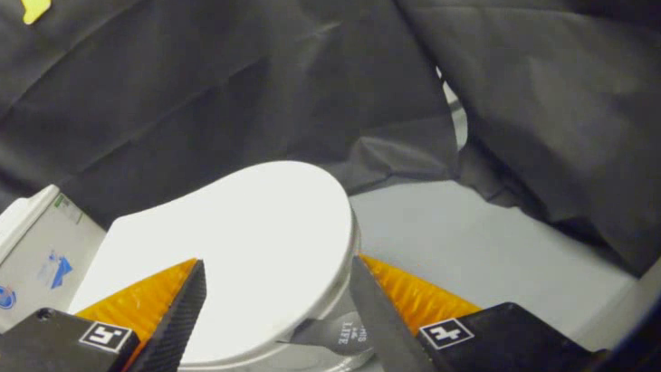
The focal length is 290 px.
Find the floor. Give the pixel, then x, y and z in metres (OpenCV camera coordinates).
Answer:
(490, 243), at (0.399, 0.173, 0.630)

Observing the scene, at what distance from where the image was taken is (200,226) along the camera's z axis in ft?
1.23

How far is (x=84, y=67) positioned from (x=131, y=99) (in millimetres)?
223

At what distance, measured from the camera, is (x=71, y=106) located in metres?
0.66

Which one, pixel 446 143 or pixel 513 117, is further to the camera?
pixel 446 143

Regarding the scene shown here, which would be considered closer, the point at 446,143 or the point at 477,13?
the point at 477,13

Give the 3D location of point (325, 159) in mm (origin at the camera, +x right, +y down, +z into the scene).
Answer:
(-18, -113, 1101)

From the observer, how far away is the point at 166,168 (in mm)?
949

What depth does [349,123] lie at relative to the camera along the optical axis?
3.315 feet

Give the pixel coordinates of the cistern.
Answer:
[23, 261]

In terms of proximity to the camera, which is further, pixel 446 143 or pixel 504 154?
pixel 446 143

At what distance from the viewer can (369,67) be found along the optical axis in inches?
34.04

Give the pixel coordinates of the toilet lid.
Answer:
[245,243]

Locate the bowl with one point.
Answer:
(327,342)

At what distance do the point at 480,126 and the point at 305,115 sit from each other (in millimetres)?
583

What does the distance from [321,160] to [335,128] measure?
15.8 centimetres

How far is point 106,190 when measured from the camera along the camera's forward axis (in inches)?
35.73

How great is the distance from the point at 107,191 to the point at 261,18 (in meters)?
0.95

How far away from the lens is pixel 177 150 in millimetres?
925

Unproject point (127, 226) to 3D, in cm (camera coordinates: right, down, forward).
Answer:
(-37.2, 10.3, 44.7)

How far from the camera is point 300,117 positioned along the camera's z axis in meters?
0.98
